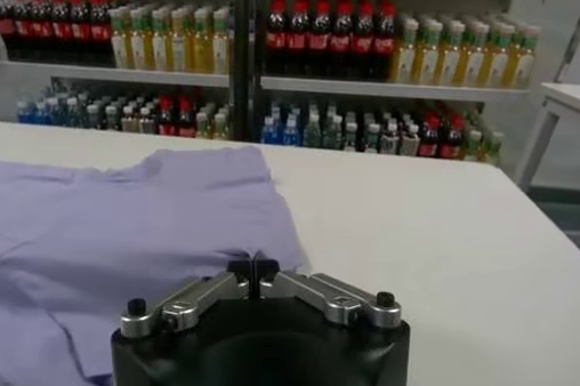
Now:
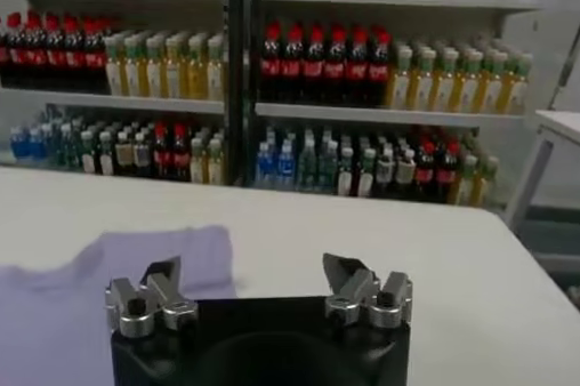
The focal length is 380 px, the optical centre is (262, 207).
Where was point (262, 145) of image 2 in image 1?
[266, 119]
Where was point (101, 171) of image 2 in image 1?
hidden
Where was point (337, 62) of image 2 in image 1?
[343, 34]
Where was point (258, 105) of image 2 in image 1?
[264, 79]
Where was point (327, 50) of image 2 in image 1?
[332, 23]
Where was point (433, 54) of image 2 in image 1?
[439, 26]
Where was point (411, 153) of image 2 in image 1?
[415, 128]
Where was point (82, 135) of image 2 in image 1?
[88, 108]
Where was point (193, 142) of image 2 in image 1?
[198, 116]
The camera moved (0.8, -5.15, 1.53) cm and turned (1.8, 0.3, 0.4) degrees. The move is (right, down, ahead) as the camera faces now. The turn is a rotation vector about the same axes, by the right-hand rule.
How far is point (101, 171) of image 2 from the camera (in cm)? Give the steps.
Match in image 1: hidden, so can't triangulate
Depth by eye: about 150.8 cm
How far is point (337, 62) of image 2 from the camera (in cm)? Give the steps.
Match in image 1: (343, 34)
Lens distortion: small
Corrected for the turn = (343, 34) rotated by (-1.8, -0.3, -0.4) degrees = (339, 48)
Parallax in y = 48 - 62 = -14 px
Pixels from centre = 48 - 207 = -159 px
Depth = (focal length * move down - pixels from centre * move ahead) / parallax = (380 * (-5.15) - (-159) * 1.53) / (-14) = (-1957 - (-243.27)) / (-14) = -1713.73 / (-14) = 122.4 cm
